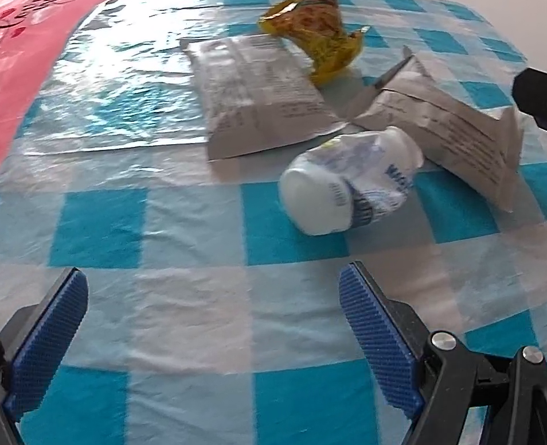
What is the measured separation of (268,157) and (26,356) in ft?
0.609

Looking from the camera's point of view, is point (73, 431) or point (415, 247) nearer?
point (73, 431)

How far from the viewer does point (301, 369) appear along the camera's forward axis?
15.4 cm

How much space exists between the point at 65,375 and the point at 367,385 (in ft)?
0.469

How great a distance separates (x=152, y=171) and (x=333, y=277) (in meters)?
0.127

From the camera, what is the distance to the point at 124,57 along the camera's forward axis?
0.288 metres

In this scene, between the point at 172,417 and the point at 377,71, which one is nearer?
the point at 172,417

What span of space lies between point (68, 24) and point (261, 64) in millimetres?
586

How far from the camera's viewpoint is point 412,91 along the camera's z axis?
225 millimetres

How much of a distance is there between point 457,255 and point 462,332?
4.8cm

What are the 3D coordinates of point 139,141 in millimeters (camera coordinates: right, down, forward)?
(-93, -55, 226)

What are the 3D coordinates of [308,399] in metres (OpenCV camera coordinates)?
(0.018, 0.081, 0.146)

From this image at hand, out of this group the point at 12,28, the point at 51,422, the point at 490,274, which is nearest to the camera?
the point at 51,422

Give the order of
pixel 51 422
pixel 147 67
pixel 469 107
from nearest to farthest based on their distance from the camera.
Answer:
1. pixel 51 422
2. pixel 469 107
3. pixel 147 67

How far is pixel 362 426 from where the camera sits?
13.9 centimetres

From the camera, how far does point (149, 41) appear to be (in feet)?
1.005

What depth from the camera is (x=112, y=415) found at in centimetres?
13.2

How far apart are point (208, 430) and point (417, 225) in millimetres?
158

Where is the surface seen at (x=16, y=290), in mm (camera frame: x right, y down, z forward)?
(-141, 44, 157)

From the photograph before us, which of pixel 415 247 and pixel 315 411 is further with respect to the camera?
pixel 415 247

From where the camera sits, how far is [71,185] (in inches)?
7.90

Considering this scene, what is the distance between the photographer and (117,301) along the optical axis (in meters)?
0.164

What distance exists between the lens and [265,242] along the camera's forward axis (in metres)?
0.191
